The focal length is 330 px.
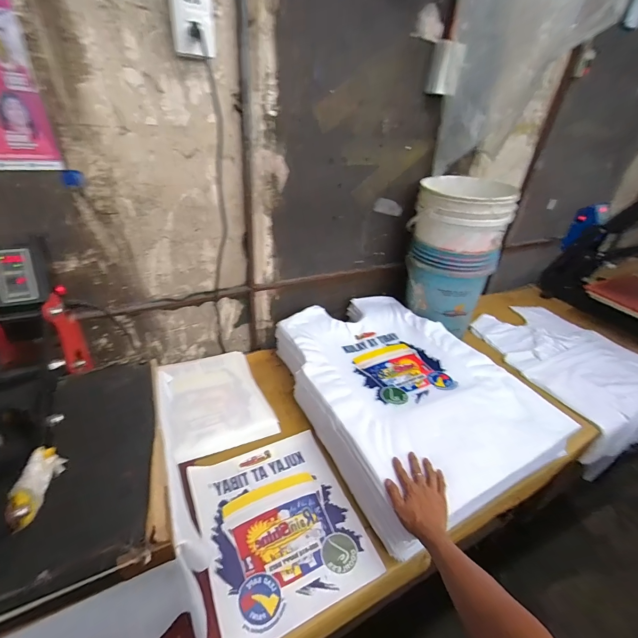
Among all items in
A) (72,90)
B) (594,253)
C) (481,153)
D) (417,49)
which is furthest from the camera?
(594,253)

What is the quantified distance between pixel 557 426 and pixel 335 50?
1130 millimetres

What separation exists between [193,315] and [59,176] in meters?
0.473

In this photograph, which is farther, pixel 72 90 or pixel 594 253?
pixel 594 253

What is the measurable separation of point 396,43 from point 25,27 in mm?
860

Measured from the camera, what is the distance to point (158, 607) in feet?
1.780

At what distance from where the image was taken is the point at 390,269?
1278 millimetres

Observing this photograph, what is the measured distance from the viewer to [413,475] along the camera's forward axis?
67.8 centimetres

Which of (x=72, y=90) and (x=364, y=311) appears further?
(x=364, y=311)

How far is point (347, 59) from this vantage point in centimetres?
90.1

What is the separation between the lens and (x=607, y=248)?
76.73 inches

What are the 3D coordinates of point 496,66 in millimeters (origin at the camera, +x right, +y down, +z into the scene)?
(555, -790, 1038)

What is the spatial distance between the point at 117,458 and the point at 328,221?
3.031ft

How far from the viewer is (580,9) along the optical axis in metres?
1.039

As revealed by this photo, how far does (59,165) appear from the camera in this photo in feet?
2.332

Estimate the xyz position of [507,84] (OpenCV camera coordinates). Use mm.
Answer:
(645, -802, 1135)

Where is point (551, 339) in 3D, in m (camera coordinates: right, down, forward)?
(0.916, 0.083, 1.311)

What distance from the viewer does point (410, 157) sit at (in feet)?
3.653

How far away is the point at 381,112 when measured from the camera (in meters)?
1.021

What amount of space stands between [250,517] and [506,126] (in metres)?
1.421

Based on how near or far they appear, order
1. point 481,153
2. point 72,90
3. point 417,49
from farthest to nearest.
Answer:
point 481,153 → point 417,49 → point 72,90

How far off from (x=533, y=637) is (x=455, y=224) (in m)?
0.935

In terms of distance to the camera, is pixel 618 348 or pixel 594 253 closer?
pixel 618 348
